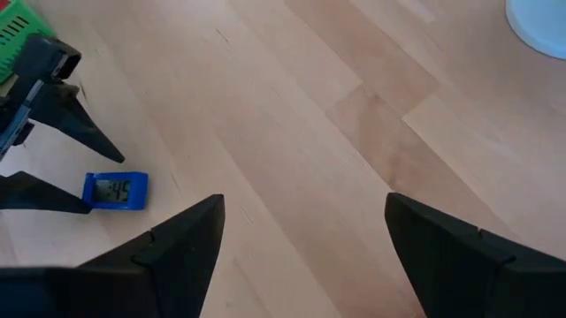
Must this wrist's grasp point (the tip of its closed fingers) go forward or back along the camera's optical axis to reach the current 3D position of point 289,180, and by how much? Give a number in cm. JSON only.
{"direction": "forward", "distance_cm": 14.4}

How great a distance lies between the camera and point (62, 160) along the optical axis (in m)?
0.305

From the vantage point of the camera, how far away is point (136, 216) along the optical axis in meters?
0.272

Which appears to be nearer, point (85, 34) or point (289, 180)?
point (289, 180)

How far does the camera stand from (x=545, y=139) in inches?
8.77

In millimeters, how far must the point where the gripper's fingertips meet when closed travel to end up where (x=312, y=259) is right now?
140

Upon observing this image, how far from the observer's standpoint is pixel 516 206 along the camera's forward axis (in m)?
0.215

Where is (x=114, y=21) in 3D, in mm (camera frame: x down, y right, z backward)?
(-164, -202, -342)

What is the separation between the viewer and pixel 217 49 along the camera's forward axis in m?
0.304

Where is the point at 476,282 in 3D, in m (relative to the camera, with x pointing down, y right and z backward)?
(0.028, 0.044, -0.064)

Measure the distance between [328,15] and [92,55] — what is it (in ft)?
0.903

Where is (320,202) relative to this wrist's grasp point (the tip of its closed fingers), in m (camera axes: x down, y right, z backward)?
(0.019, 0.022, -0.134)

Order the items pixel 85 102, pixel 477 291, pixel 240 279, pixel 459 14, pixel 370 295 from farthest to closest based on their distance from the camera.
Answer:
pixel 85 102
pixel 459 14
pixel 240 279
pixel 370 295
pixel 477 291

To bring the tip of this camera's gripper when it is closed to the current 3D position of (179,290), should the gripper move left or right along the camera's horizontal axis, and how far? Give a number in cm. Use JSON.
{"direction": "left", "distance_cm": 3.6}

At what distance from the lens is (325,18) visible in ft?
0.945

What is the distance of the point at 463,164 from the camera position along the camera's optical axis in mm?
229

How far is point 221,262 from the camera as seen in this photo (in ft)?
0.807

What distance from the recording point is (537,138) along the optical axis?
0.735 feet

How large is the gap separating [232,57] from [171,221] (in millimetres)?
250

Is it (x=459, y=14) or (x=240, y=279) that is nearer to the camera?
(x=240, y=279)

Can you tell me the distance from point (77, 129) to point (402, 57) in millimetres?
285

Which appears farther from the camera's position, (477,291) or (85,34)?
(85,34)

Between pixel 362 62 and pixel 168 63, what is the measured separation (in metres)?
0.204

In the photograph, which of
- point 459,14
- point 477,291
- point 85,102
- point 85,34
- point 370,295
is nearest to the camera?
point 477,291

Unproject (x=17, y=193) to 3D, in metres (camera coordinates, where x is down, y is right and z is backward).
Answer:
(0.028, -0.209, -0.225)

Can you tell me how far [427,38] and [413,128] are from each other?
3.53 inches
